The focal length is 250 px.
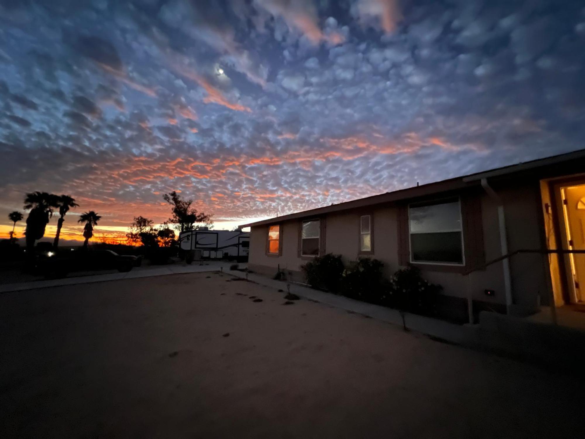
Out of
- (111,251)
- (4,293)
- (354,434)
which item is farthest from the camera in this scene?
(111,251)

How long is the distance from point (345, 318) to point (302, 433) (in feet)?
12.1

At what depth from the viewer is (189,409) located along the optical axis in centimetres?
258

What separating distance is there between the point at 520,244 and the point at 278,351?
503cm

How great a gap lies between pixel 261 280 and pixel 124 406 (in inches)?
351

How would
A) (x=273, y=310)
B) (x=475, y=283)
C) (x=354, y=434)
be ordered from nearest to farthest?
(x=354, y=434), (x=475, y=283), (x=273, y=310)

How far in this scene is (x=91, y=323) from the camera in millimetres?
5613

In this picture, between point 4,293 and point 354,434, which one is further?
point 4,293

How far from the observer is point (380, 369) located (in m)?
3.38

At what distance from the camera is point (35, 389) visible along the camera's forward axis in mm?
3023

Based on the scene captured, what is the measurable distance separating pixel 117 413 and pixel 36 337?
3.99 metres

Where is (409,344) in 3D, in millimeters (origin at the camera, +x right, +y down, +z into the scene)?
(1988, 2137, 4184)

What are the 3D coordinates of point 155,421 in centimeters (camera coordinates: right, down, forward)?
(-135, 198, 242)

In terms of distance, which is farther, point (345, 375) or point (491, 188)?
point (491, 188)

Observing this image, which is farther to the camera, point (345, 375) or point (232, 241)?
point (232, 241)

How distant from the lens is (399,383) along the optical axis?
3029 mm

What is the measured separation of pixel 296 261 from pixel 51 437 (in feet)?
30.1

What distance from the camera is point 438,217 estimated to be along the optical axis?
20.3 ft

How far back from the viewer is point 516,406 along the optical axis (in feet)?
8.61

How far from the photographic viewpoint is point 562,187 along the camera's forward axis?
478 cm

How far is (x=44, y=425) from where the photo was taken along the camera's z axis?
94.7 inches

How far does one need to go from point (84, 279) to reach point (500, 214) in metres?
16.6

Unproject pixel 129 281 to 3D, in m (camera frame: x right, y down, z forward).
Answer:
(-7.90, 2.98, 11.87)
